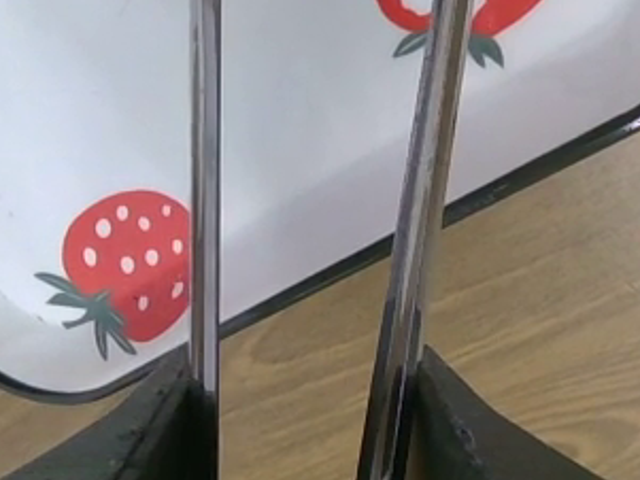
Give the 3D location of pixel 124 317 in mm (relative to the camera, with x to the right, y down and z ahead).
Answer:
(-63, 25, 266)

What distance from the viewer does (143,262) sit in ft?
0.85

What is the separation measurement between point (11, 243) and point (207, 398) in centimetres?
15.6

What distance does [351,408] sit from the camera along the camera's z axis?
0.27 metres

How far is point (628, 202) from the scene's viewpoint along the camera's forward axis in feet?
0.72

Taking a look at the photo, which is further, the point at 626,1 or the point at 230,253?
the point at 230,253

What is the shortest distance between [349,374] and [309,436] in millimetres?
30

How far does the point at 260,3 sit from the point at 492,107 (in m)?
0.07

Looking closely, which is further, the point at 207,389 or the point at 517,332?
the point at 517,332

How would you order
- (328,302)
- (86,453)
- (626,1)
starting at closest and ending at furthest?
(86,453), (626,1), (328,302)

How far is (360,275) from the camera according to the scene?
24.7 cm

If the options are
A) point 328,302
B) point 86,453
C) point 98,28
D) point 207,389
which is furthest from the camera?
point 328,302

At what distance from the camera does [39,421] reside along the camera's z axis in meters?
0.31

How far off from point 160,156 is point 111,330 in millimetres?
64

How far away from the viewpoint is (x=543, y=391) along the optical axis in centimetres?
25.1

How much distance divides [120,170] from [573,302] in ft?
0.45

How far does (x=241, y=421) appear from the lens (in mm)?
283

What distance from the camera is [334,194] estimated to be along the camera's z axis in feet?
0.76

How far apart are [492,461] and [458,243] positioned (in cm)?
14.8

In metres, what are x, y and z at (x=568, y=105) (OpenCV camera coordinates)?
(0.060, -0.032, 0.200)

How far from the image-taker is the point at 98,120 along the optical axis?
241 mm

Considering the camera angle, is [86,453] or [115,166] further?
[115,166]

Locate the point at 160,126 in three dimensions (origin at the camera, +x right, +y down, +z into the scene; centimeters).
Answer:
(-4.5, -3.2, 23.7)
